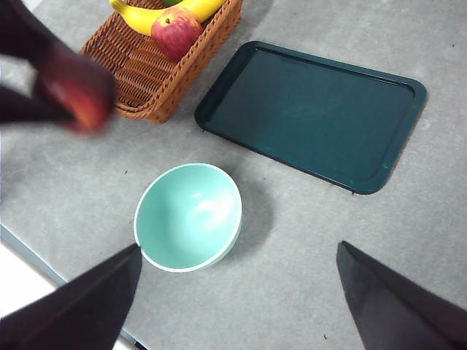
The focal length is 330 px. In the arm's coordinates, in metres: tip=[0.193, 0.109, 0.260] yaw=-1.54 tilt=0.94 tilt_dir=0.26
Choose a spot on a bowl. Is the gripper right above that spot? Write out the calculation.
Bowl: at (188, 216)
Going straight down, the gripper lands at: (308, 325)
Offset right in the picture: about -0.132 m
Offset up in the picture: about 0.123 m
Picture right, in the arm's axes = (cos(yaw), sin(yaw)) = (cos(-1.54), sin(-1.54)) = (0.031, -1.000)
Picture up, in the arm's axes = (-sin(yaw), cos(yaw)) = (1.000, 0.031)
Move = offset right * picture right + offset up * picture up = -0.132 * (0.031, -1.000) + 0.123 * (1.000, 0.031) = (0.119, 0.136) m
New position = tip + move = (0.193, 0.109) + (0.119, 0.136) = (0.312, 0.245) m
Length of the move = sqrt(0.119^2 + 0.136^2) = 0.181 m
Lined up (within 0.02 m)? 0.181 >= 0.02, so no
